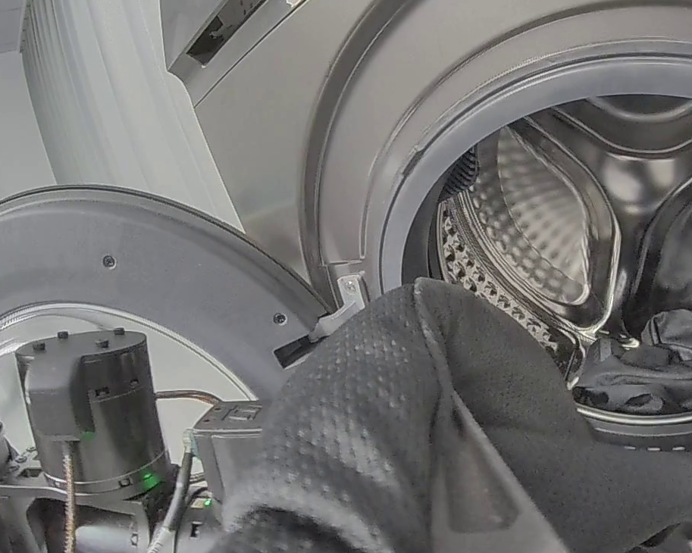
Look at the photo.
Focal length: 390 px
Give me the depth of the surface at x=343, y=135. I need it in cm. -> 24 cm.
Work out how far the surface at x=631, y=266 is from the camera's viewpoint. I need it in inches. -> 16 in.
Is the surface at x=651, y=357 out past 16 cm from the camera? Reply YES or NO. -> YES.
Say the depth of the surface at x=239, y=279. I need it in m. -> 0.28 m.
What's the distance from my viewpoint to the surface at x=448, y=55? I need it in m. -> 0.17 m.
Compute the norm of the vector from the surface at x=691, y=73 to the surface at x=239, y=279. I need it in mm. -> 283 mm.
